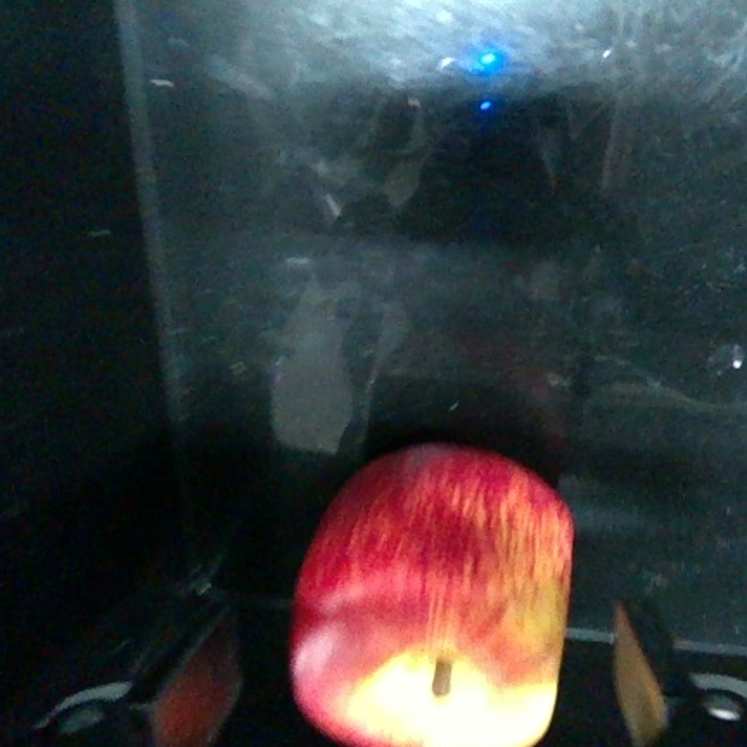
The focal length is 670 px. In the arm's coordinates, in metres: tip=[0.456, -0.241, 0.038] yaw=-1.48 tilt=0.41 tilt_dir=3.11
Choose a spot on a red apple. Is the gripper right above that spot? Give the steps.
Red apple: at (433, 625)
Spot straight below the gripper: (430, 618)
Error right in the image ≈ 0.002 m
Error up in the image ≈ 0.014 m
Image right, in the arm's axes = (cos(yaw), sin(yaw)) = (cos(-1.48), sin(-1.48)) = (0.091, -0.996)
Image up, in the arm's axes = (-sin(yaw), cos(yaw)) = (0.996, 0.091)
Move = error right × image right + error up × image up = 0.002 × (0.091, -0.996) + 0.014 × (0.996, 0.091) = (0.014, -0.001) m
New position = tip + move = (0.456, -0.241) + (0.014, -0.001) = (0.470, -0.242) m
Length of the move = √(0.014² + (-0.001)²) = 0.014 m
Lined up (within 0.02 m)? 0.014 < 0.02, so yes
